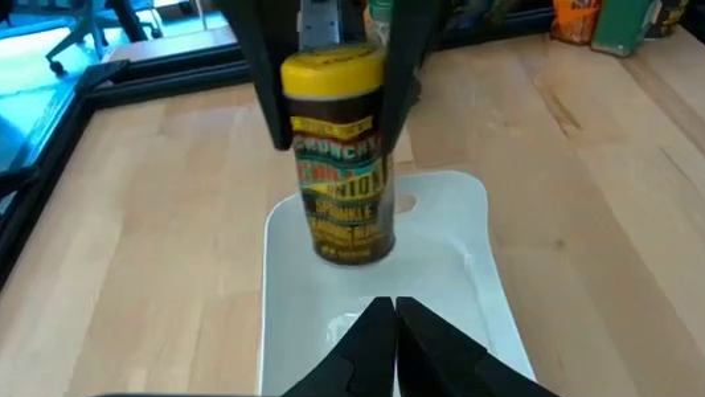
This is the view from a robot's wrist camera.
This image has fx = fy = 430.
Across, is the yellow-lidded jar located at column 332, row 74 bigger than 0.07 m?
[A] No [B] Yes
[A] No

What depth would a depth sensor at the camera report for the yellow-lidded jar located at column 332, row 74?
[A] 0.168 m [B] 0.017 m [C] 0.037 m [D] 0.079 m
[A] 0.168 m

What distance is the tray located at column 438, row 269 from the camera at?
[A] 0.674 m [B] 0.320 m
[B] 0.320 m

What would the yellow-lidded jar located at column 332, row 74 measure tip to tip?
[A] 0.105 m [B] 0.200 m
[A] 0.105 m

